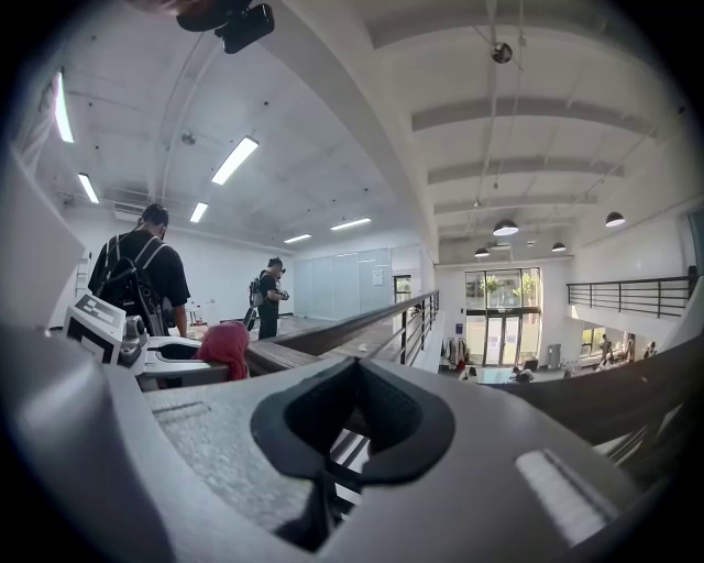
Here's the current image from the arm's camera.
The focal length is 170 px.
Does the spot at (299, 223) sit beyond the 10 feet mark from the camera?
Yes.
Which has the larger distance to the camera, the spot at (482, 262) or the spot at (457, 154)?
spot at (482, 262)
Guess how far the spot at (380, 206) is from the lens. Answer in feet. Digits only.
15.6
What's the z-distance of the spot at (352, 284) from the camera (feet)? Digits only.
17.7
